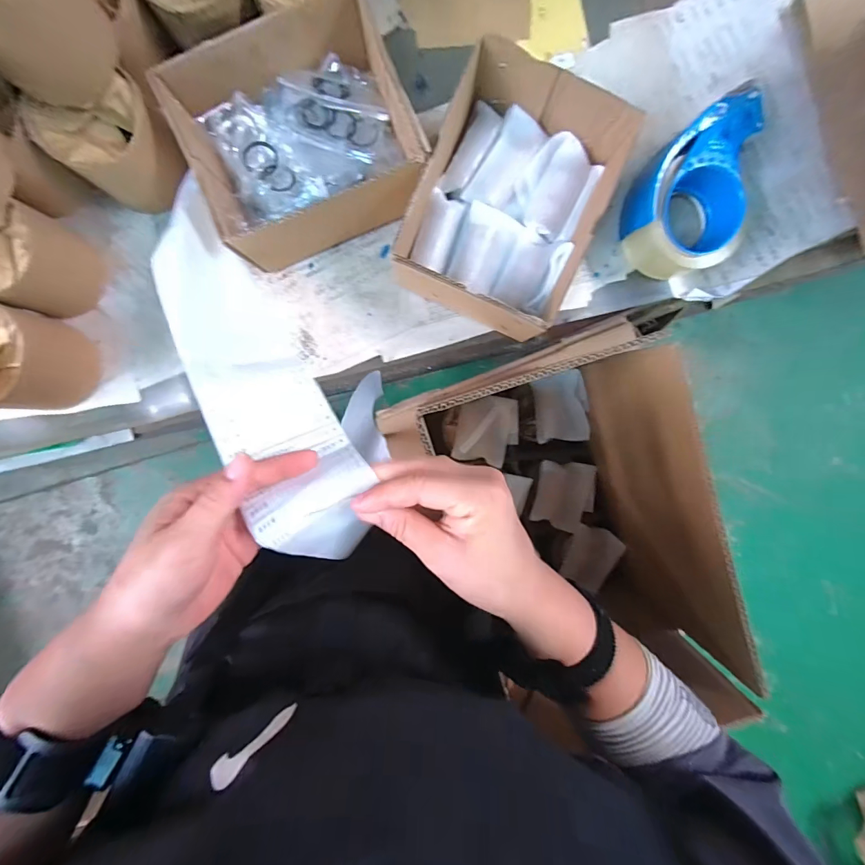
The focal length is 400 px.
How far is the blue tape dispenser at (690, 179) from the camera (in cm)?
40.1
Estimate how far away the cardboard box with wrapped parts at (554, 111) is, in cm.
38.5
